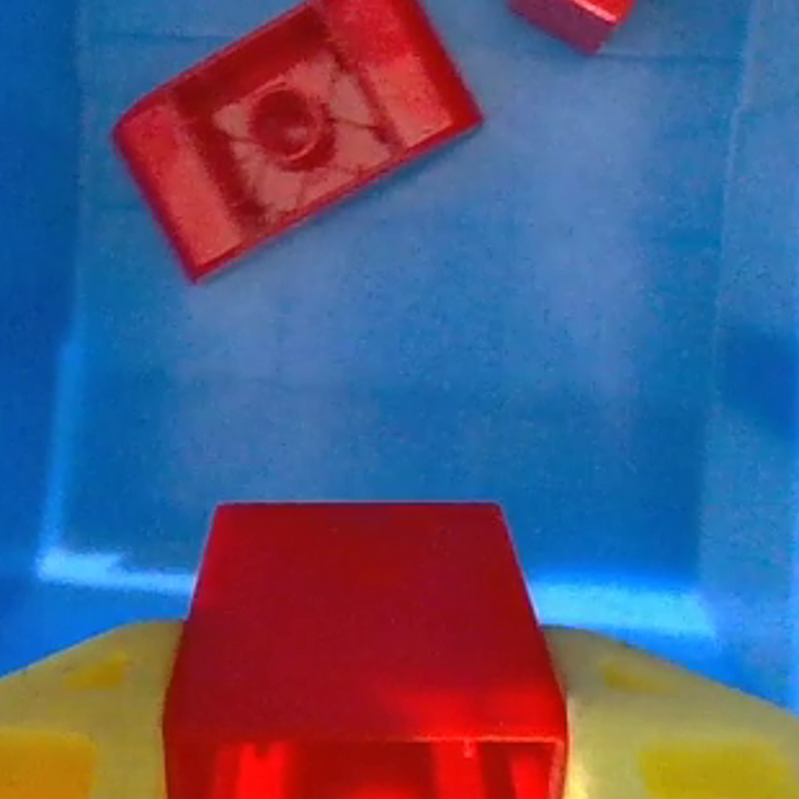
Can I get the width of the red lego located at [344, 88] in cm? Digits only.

3.2

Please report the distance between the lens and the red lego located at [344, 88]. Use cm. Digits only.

17.9

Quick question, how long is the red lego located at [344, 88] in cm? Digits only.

5.9

